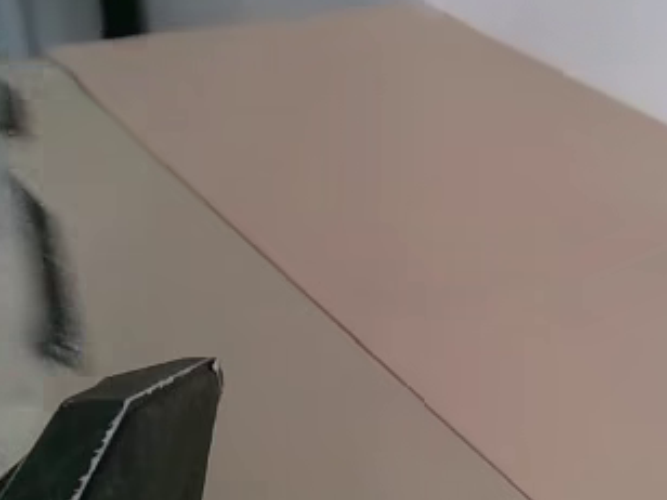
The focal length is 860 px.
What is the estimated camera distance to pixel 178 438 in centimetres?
9.0

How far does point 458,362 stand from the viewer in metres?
0.417

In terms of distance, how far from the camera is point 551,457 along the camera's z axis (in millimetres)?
366

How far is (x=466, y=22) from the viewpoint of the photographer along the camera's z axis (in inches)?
34.94

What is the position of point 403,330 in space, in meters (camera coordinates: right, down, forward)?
(0.037, 0.041, 0.438)

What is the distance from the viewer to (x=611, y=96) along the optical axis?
763mm

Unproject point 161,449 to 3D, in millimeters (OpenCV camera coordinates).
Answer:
(-16, 19, 83)

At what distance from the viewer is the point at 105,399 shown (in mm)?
79

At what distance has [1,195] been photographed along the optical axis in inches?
5.98

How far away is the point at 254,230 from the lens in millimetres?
512

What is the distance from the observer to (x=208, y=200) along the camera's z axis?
540 millimetres
